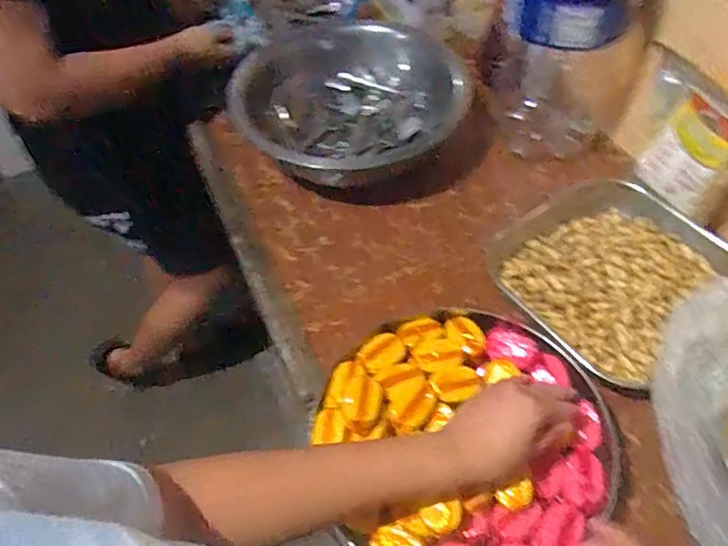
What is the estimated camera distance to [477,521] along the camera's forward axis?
530 millimetres

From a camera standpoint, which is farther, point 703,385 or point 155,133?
point 155,133

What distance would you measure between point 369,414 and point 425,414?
5.7 centimetres

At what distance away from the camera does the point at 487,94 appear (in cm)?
92.1

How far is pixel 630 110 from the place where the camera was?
0.833 metres

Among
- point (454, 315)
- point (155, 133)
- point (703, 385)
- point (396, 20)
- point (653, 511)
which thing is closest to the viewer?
point (703, 385)

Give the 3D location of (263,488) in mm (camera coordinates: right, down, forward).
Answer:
(-80, 173, 444)

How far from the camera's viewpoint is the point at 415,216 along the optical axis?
0.848m

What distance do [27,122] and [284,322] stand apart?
511mm

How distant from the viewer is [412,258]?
0.803 m

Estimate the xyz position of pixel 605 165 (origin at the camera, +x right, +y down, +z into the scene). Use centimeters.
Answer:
(37.4, -16.6, 86.8)

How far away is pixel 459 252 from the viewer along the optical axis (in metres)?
0.808

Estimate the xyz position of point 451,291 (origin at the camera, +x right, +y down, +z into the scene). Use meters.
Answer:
(0.123, 0.027, 0.787)

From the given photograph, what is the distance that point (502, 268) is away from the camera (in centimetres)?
73.8

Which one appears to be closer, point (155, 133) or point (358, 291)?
point (358, 291)

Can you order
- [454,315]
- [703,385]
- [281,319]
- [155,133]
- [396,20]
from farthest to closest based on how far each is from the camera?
[396,20]
[155,133]
[281,319]
[454,315]
[703,385]

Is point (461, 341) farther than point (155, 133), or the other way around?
point (155, 133)

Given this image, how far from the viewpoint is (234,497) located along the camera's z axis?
439mm

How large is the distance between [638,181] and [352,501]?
0.602 meters

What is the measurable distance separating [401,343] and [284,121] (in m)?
0.496

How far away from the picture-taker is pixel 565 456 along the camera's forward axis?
56.3 cm

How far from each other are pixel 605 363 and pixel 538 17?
46.2 cm

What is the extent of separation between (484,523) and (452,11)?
88.5 cm
